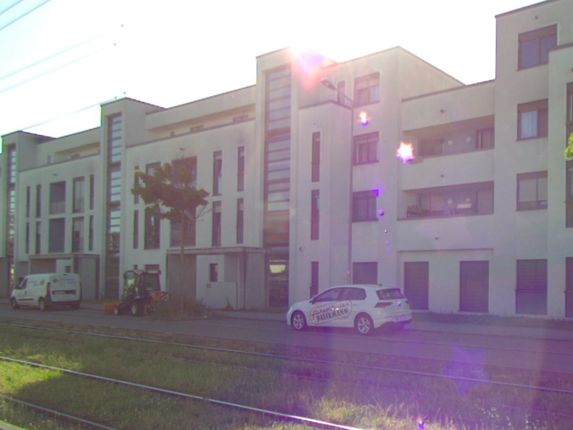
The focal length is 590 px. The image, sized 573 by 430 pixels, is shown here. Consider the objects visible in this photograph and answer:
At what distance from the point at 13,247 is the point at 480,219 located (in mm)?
41134

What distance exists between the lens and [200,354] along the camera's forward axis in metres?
11.3

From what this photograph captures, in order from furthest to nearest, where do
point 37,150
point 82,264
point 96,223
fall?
1. point 37,150
2. point 96,223
3. point 82,264

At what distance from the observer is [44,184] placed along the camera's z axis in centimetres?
4946

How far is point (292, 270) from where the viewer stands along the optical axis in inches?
1175

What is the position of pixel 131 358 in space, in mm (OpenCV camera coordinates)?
(-2683, 2481, 10883)

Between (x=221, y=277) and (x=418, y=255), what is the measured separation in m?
12.0

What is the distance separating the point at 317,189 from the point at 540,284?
11.8 m

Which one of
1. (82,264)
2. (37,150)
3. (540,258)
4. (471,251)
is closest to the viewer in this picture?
(540,258)

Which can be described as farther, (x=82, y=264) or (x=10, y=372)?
(x=82, y=264)

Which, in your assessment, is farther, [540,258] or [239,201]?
[239,201]

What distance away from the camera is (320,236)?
94.9ft

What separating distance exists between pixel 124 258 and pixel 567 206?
29.4 m

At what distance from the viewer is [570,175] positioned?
20374mm

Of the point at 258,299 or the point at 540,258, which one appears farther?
the point at 258,299

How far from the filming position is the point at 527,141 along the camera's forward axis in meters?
23.0

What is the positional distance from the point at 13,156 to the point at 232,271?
1174 inches

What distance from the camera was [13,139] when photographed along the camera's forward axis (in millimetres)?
53755

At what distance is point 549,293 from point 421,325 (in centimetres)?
568

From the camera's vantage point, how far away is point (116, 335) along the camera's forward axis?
52.3 feet

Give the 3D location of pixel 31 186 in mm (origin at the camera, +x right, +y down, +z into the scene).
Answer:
(-19677, -2020, 51072)

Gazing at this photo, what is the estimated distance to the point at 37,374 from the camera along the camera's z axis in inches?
370

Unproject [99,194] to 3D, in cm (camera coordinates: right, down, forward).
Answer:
(-1250, -124, 4351)
